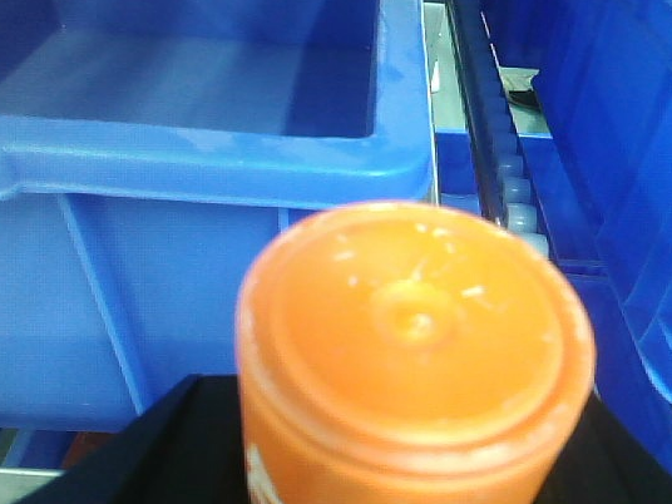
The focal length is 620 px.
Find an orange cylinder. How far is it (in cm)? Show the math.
Position in the image: (413, 326)
Edge pixels: (240, 383), (593, 383)
Size in the image = 593 − 240 = 353 px
Real size ≈ 4.3 cm
Distance from the camera = focal length × real size ÷ size in the image = 620 × 4.3 ÷ 353 = 7.6 cm
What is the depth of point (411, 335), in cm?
7.6
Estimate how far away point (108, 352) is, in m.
0.24
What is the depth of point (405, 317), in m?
0.08
